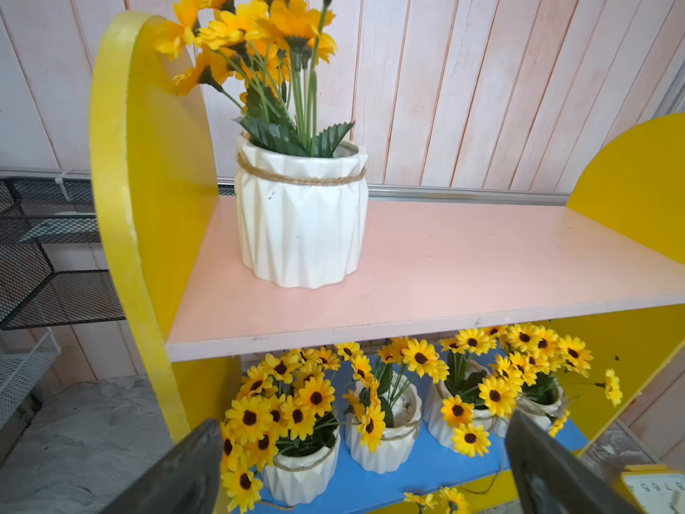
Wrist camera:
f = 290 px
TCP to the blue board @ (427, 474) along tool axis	15 cm
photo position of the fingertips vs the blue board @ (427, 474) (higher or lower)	higher
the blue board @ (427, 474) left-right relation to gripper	right
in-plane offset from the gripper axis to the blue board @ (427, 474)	8 cm right; 29 cm down
